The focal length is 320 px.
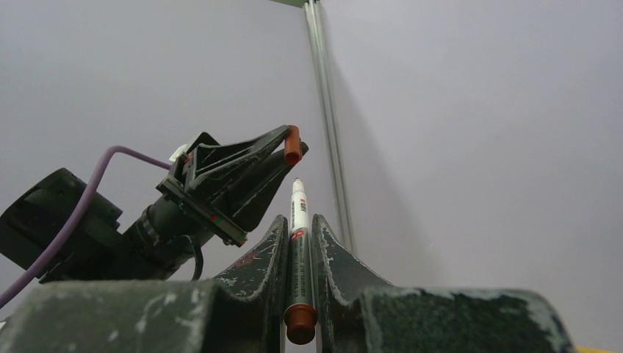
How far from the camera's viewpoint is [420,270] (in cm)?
81.5

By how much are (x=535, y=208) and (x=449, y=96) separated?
28.6 cm

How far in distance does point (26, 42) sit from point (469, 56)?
81.3cm

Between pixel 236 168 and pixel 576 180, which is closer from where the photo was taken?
pixel 236 168

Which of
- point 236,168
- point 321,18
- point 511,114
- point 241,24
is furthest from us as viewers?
point 321,18

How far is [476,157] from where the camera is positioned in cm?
67.7

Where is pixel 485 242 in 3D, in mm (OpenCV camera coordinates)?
(376, 138, 685)

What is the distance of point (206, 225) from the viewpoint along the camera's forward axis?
0.808 ft

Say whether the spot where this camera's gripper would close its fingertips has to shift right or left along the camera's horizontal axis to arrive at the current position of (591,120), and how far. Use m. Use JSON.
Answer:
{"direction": "right", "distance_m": 0.476}

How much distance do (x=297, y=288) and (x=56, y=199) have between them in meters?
0.238

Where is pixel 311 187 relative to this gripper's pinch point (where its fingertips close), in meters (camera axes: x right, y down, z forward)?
(0.004, 0.006, 0.751)

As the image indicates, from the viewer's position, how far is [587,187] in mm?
546

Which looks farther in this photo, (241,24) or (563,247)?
(241,24)

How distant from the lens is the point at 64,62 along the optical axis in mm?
549

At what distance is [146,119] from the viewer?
0.631 meters

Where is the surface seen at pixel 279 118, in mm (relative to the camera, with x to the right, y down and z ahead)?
(-86, -162, 851)

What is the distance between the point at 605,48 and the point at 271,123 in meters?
0.668

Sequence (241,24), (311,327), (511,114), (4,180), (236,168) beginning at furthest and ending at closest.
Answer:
(241,24) → (511,114) → (4,180) → (236,168) → (311,327)

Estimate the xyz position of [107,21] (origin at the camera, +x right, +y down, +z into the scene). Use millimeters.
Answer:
(-391, -300, 601)

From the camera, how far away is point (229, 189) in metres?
0.238

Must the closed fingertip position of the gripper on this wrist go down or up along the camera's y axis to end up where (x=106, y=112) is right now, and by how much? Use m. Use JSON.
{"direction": "up", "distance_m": 0.144}

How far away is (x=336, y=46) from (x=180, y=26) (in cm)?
42.5

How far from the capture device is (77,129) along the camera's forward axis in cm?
55.3

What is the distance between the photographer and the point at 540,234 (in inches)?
23.87

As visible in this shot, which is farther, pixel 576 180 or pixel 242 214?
pixel 576 180

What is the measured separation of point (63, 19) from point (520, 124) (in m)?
0.862

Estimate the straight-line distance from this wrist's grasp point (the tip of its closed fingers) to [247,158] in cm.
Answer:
10.2
